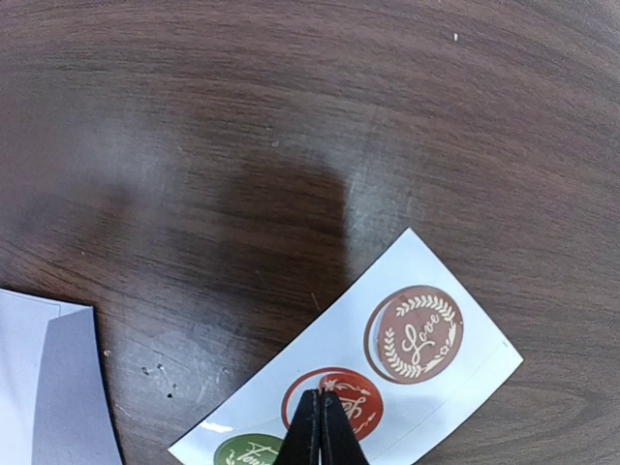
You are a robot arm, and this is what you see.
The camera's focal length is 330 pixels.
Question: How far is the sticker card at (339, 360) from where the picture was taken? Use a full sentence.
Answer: The range from the camera to the sticker card at (339, 360) is 94 mm.

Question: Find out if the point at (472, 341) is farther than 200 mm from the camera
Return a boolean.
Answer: false

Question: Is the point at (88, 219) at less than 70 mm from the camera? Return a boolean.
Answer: false

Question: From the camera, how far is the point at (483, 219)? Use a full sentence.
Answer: The distance between the lens and the point at (483, 219) is 93 mm.

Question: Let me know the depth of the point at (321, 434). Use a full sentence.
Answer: The distance from the camera to the point at (321, 434) comes out to 75 mm.

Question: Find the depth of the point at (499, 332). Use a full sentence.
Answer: The z-distance from the camera to the point at (499, 332) is 94 mm.

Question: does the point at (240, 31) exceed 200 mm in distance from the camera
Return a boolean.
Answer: false

